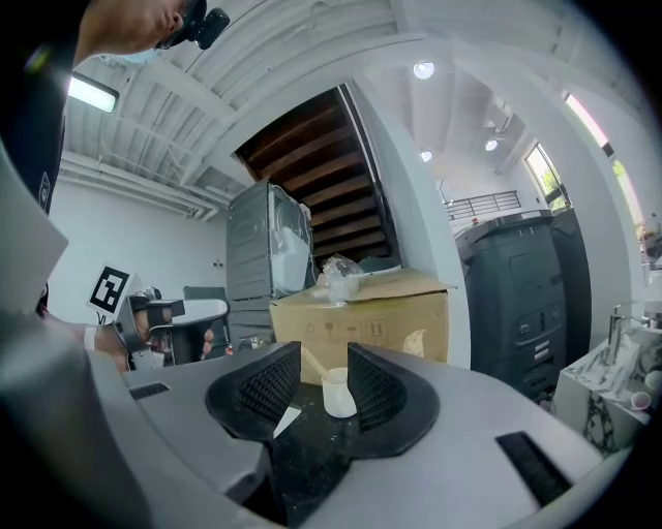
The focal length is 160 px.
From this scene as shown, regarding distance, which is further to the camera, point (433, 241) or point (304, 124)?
point (304, 124)

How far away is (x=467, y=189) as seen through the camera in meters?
2.369

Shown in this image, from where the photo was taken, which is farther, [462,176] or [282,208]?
[462,176]

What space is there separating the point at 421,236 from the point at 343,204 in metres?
1.463

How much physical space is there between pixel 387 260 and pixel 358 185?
940 mm

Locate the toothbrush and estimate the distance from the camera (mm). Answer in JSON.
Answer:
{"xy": [318, 367], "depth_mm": 298}

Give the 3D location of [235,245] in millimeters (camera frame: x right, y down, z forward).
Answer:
(-688, -133, 1035)

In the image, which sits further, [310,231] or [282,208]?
[310,231]

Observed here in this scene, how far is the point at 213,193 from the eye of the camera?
1709 millimetres

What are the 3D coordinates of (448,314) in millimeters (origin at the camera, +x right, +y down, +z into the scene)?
(260, 112, 285)

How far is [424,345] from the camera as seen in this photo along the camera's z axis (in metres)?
0.303

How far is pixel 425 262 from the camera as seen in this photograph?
0.640 meters

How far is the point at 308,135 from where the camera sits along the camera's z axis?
132.7 cm

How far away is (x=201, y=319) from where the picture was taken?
6.01 inches

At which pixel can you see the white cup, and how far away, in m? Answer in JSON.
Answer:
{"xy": [338, 394], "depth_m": 0.277}

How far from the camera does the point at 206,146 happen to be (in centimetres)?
107.4

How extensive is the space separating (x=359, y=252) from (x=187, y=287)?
248.2 centimetres

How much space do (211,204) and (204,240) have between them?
595 millimetres

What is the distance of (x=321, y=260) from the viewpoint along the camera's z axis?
8.150 ft
